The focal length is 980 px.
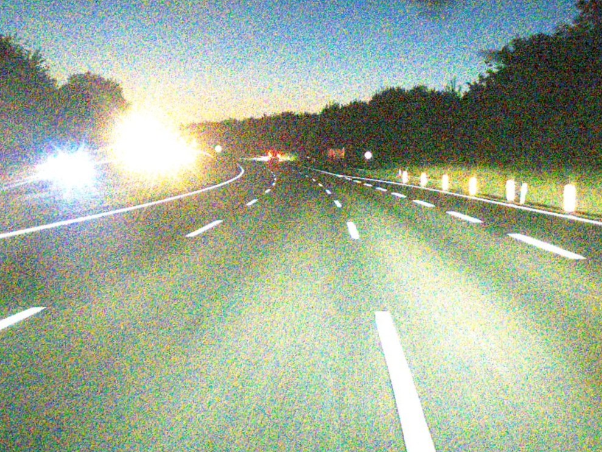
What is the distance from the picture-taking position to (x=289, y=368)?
25.6ft

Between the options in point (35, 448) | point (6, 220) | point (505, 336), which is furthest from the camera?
point (6, 220)

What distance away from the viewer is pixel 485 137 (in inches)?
2664

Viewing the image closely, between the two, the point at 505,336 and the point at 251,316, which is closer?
the point at 505,336

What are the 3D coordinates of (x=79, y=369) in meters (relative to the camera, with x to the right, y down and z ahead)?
(-1.68, 1.04, 7.76)

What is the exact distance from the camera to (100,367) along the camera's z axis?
7820 millimetres

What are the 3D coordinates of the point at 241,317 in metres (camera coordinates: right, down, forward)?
(-0.61, 0.90, 10.39)

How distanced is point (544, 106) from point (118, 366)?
54471 mm

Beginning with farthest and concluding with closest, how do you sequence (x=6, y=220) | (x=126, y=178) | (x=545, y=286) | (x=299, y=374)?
(x=126, y=178), (x=6, y=220), (x=545, y=286), (x=299, y=374)

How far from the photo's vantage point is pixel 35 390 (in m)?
7.03

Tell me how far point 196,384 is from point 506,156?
195 feet

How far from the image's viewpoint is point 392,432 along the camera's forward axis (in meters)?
5.89

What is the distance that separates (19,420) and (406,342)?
148 inches

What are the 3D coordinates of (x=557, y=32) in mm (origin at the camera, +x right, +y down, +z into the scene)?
(18940, -13633, 70907)

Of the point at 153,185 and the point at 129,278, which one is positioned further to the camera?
the point at 153,185

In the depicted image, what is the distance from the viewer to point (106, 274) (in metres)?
14.5

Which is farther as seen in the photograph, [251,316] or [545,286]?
[545,286]

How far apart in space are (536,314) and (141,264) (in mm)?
7541

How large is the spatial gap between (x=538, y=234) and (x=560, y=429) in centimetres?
1816

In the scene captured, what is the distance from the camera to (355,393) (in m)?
6.88

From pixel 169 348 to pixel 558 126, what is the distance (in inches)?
1907

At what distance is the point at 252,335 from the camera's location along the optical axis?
932cm

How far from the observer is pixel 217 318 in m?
10.4
